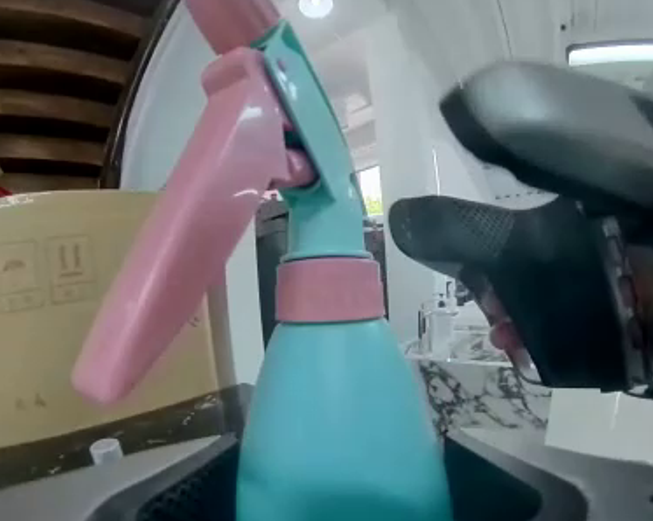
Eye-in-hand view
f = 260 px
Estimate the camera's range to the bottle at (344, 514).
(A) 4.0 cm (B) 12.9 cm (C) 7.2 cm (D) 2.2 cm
(A)
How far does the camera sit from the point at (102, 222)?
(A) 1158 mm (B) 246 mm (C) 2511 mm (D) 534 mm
(B)
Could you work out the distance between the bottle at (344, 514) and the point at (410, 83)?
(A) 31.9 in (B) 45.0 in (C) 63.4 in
(C)
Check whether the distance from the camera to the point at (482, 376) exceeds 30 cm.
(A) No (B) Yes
(B)
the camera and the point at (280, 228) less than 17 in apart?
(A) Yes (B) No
(B)
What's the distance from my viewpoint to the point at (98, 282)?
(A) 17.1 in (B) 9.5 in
(B)
